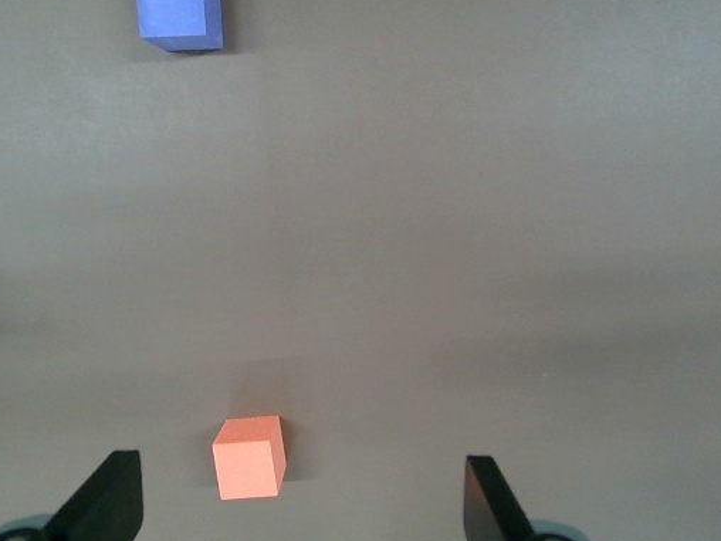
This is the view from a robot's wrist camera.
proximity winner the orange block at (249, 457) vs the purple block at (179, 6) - the purple block
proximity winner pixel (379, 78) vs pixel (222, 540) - pixel (379, 78)
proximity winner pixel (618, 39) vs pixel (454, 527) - pixel (618, 39)
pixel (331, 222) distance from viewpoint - 57 centimetres
